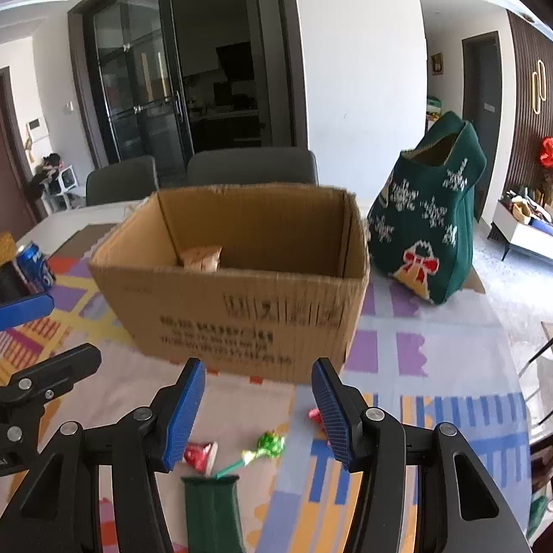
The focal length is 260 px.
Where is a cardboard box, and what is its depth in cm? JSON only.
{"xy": [281, 304], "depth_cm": 17.3}
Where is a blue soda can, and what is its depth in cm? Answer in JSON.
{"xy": [33, 266], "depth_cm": 38.0}
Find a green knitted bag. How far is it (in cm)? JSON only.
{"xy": [420, 221], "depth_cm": 26.8}
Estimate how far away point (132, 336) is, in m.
0.269
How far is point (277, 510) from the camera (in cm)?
16.8
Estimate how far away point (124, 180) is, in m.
0.818
